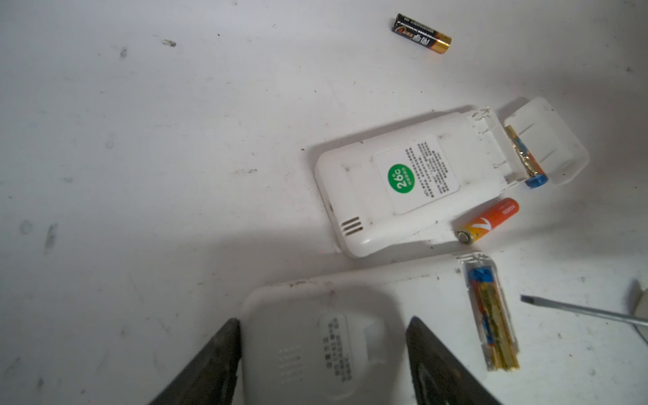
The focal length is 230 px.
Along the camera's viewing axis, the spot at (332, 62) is 5.9 inches out.
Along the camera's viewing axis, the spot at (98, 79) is 4.7 inches out.
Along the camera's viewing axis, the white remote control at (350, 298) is 4.0 inches out.
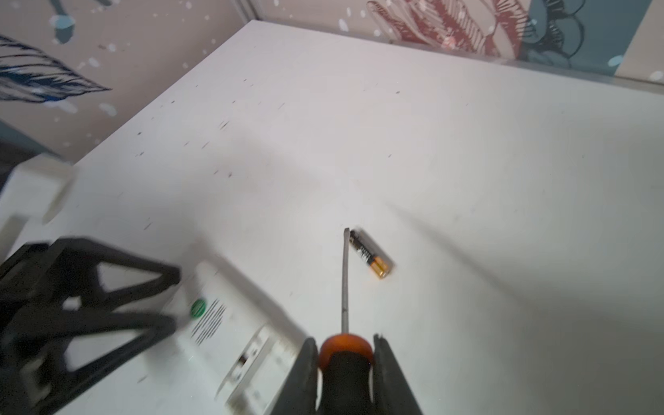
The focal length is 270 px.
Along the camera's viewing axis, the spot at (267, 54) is 17.8 inches out.
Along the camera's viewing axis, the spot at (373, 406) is 2.6 inches out.
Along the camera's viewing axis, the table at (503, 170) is 8.2 inches out.
